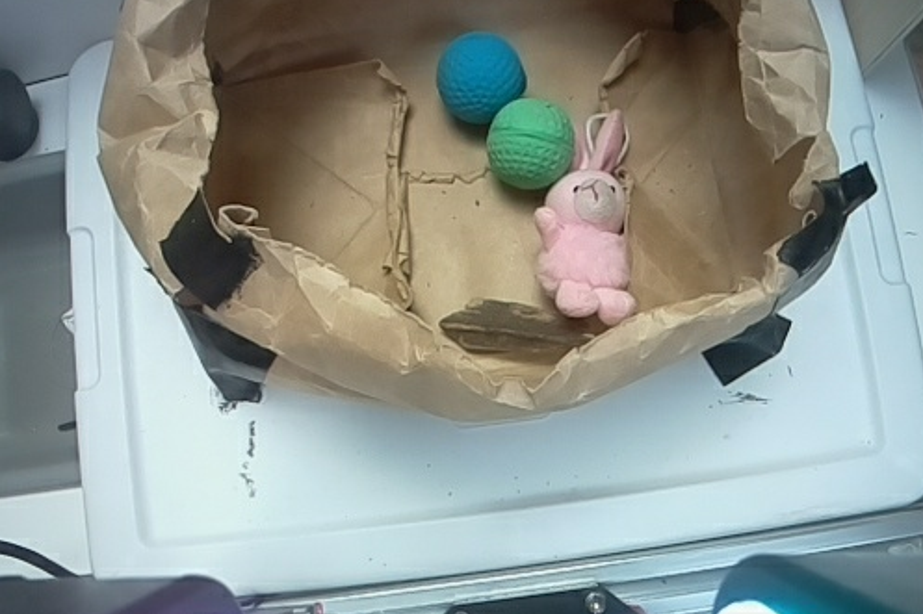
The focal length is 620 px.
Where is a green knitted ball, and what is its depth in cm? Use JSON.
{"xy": [532, 141], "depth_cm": 26.5}
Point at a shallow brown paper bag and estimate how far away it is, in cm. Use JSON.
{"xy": [158, 112], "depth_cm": 20.4}
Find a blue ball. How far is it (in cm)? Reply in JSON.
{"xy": [481, 80], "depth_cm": 27.2}
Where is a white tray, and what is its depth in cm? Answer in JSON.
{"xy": [509, 473], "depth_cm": 28.8}
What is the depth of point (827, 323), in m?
0.29
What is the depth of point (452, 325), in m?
0.28
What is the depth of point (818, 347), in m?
0.29
